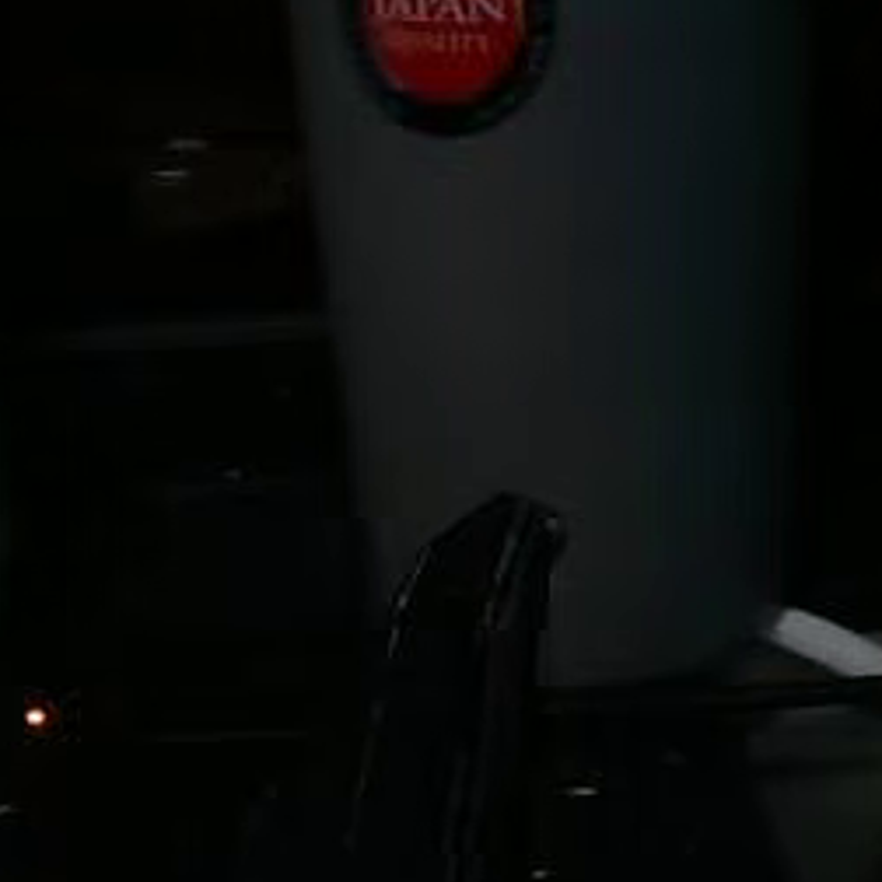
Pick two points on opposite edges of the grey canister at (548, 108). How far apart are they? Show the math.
Actual size: about 10.7 cm
Opposite edges: (307, 115), (800, 101)
Size in pixels = sqrt((800 - 307)^2 + (115 - 101)^2) = 493 px
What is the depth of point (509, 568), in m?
0.10
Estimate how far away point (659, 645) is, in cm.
34.4
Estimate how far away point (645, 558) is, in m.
0.33
